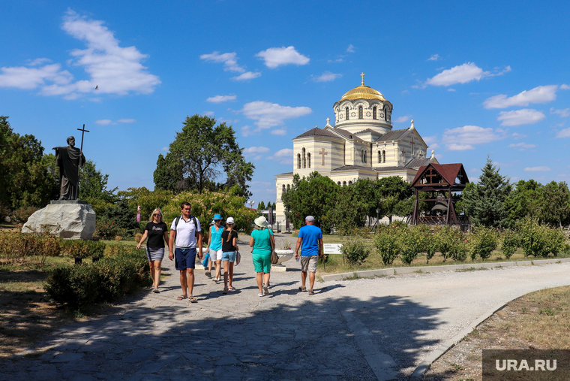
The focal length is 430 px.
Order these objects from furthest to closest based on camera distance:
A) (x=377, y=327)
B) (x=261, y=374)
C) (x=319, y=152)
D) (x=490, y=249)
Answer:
(x=319, y=152)
(x=490, y=249)
(x=377, y=327)
(x=261, y=374)

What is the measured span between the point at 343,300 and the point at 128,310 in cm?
423

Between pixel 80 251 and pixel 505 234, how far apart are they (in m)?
16.3

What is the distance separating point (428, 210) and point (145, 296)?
42.4 m

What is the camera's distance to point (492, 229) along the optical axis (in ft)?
58.3

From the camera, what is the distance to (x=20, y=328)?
6059 millimetres

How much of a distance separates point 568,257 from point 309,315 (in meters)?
15.2

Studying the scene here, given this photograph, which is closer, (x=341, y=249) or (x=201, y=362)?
(x=201, y=362)

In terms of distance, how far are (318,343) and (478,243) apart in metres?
12.6

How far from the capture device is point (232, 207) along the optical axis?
21.3 meters

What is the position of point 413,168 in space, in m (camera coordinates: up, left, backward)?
(2.69, -15.90, -52.59)

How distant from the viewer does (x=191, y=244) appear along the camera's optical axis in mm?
8453

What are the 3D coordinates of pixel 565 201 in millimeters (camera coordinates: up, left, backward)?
(-976, -26113, -39562)

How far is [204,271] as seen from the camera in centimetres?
1303

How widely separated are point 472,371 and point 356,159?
50.2m

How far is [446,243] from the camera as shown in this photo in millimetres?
16047

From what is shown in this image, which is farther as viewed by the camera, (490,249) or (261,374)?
(490,249)

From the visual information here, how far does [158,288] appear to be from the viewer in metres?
9.88

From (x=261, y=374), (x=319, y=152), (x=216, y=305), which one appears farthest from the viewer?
(x=319, y=152)

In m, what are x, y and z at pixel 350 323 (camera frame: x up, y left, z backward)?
(-2.21, -1.09, -7.07)

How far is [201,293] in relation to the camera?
9.45m

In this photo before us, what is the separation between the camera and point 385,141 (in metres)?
55.1

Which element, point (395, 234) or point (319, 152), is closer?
point (395, 234)
